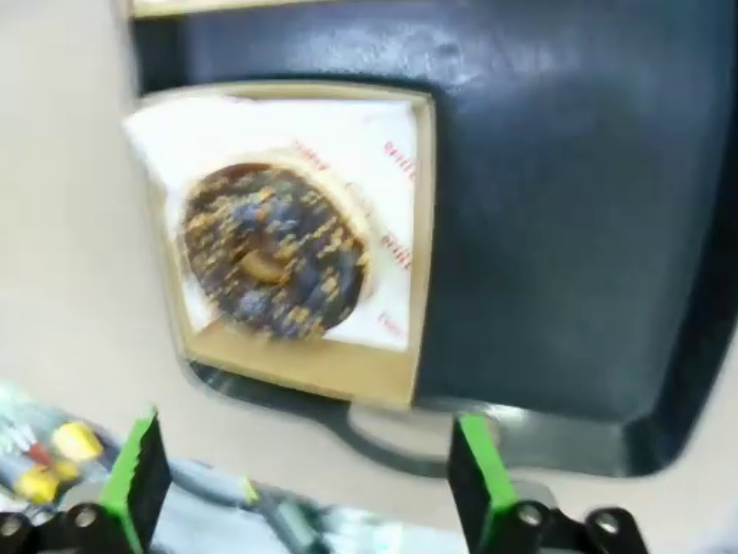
Operator: Determine whether the chocolate donut at <277, 259> is narrower than 2.4 inches. Yes or no?
Robot: No.
Operator: The dark tray at <585, 62> — depth? Round it.
Robot: It's 7 inches away.
